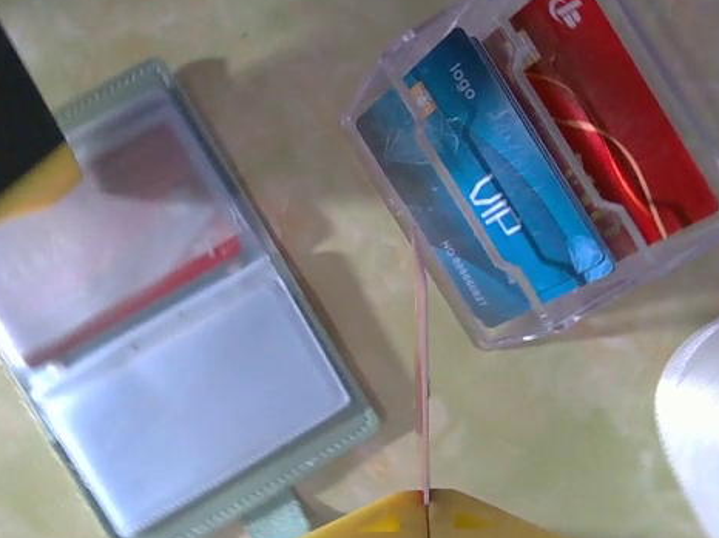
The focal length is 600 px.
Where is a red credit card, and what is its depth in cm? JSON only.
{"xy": [585, 77], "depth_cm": 18.4}
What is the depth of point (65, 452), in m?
0.214
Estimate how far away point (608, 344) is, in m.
0.235
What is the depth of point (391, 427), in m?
0.227
